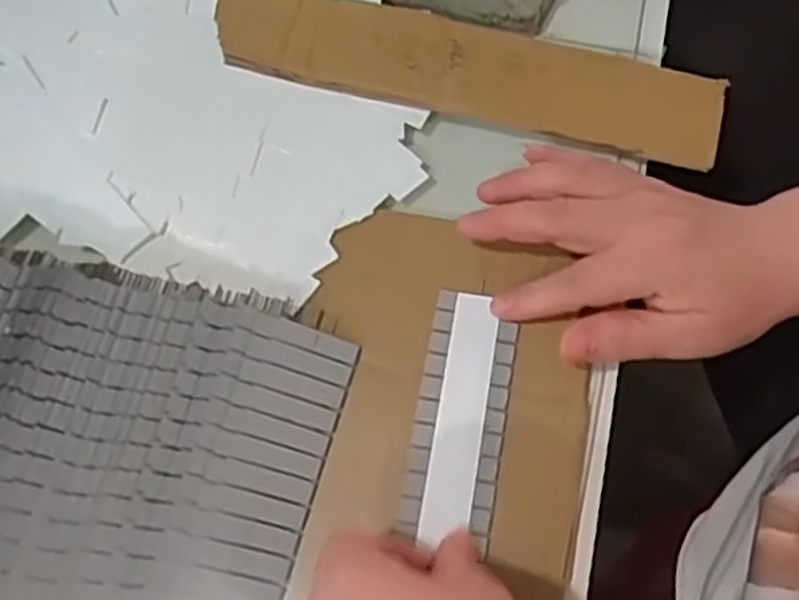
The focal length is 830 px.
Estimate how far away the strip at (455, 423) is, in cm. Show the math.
Edge pixels: (476, 293), (430, 548)
Physical size ≈ 11.6 cm
Apparent size = √((476 − 430)² + (548 − 293)²) = 259 px
Depth = focal length × physical size ÷ apparent size = 830 × 11.6 ÷ 259 = 37.2 cm
